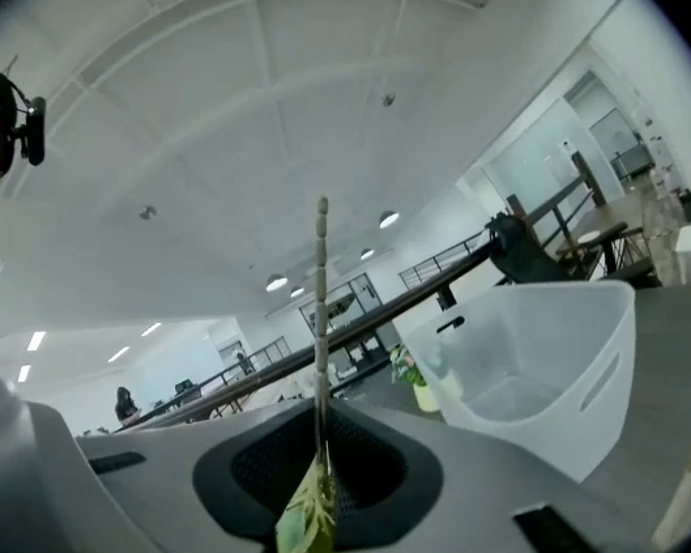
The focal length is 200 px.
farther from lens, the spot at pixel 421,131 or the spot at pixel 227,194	the spot at pixel 421,131
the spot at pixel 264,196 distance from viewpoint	10 ft
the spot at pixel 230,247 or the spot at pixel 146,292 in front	the spot at pixel 146,292
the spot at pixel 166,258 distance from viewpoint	8 ft
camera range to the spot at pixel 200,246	10 ft
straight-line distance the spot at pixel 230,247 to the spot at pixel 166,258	4 ft
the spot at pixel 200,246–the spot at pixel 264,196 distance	5 ft
